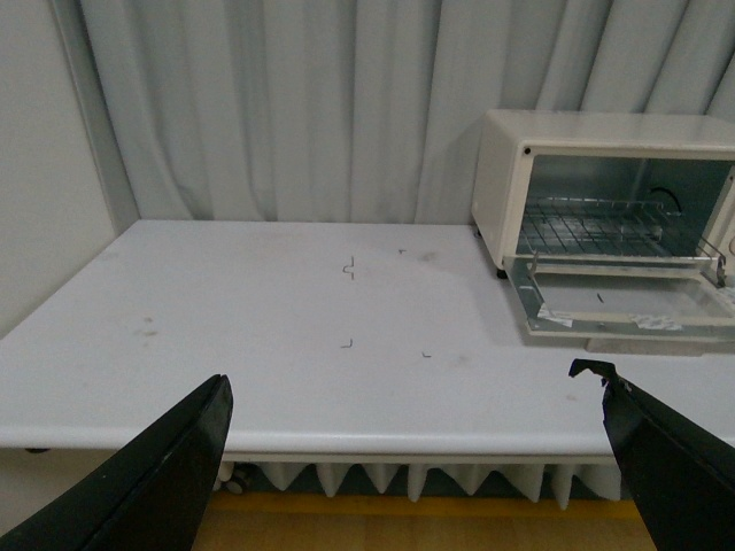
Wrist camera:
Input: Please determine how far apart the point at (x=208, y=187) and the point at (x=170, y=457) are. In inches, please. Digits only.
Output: 29.6
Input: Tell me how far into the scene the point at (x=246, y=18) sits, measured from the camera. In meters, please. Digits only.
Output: 0.638
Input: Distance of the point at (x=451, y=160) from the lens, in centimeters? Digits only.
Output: 71.9
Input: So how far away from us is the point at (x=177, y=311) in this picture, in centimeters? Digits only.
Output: 57.4
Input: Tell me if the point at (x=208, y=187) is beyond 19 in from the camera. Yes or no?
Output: yes
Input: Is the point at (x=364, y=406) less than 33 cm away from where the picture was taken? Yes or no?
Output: no
